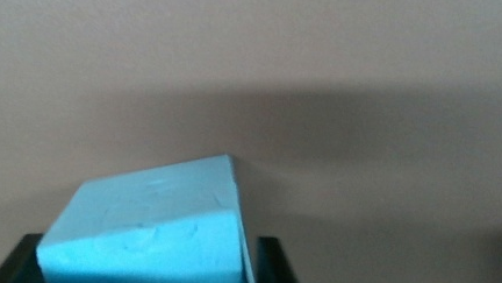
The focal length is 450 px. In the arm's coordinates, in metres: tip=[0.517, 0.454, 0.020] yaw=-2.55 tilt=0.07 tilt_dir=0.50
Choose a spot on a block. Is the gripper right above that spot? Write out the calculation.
Block: at (143, 256)
Where the gripper would land: (154, 254)
Gap right in the picture ≈ 0.001 m
Gap up in the picture ≈ 0.014 m
Picture right, in the arm's axes = (cos(yaw), sin(yaw)) = (cos(-2.55), sin(-2.55)) = (-0.830, -0.558)
Picture up, in the arm's axes = (-sin(yaw), cos(yaw)) = (0.558, -0.830)
Move = gap right · picture right + gap up · picture up = 0.001 · (-0.830, -0.558) + 0.014 · (0.558, -0.830) = (0.007, -0.012) m
Target = tip + move = (0.517, 0.454) + (0.007, -0.012) = (0.524, 0.442) m
Distance to move = √(0.007² + (-0.012)²) = 0.014 m
Lined up (within 0.02 m)? 0.014 < 0.02, so yes
